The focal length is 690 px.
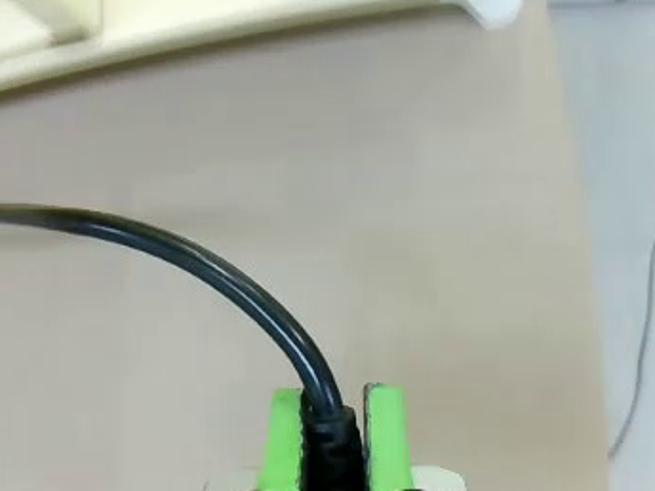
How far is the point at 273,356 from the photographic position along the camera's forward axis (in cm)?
35.1

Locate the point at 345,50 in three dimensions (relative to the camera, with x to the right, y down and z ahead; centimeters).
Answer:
(1.0, -10.4, 35.8)

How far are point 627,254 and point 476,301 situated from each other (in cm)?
98.7

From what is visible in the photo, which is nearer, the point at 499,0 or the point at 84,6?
the point at 84,6

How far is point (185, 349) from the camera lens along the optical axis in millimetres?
356

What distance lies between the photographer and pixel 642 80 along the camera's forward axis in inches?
48.03

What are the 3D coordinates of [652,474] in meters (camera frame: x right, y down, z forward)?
(0.617, 0.435, 1.159)

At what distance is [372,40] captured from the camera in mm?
357

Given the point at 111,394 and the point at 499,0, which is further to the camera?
the point at 111,394

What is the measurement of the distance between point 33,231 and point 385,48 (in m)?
0.223

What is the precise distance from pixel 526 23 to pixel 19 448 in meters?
0.373

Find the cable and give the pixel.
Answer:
[119, 233]

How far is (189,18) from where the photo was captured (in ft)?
1.040

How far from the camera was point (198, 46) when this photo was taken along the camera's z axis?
1.209ft

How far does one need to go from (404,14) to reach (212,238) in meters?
0.159

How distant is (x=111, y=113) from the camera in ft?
1.220

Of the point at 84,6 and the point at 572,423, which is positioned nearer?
the point at 84,6

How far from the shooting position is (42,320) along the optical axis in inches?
14.48
